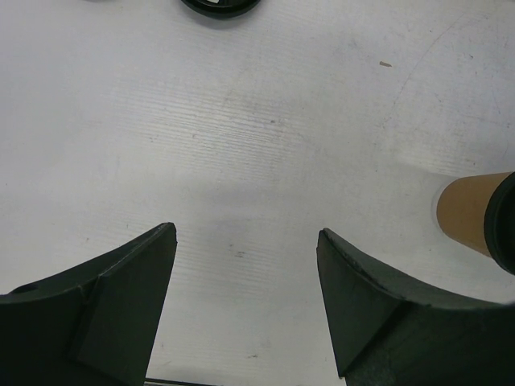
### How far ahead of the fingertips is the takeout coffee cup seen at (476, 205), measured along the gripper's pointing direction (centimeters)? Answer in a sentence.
The approach-axis offset between the TCP and the takeout coffee cup seen at (476, 205) is 7.4 centimeters.

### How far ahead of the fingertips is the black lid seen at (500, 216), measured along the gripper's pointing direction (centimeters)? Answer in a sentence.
The approach-axis offset between the TCP and the black lid seen at (500, 216) is 4.5 centimeters.

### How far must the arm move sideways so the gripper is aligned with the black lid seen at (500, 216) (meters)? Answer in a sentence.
The sideways correction needed to align the end effector with the black lid seen at (500, 216) is 0.170 meters right.

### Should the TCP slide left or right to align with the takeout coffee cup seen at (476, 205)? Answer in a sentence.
To reach the takeout coffee cup seen at (476, 205), the hand has to go right.

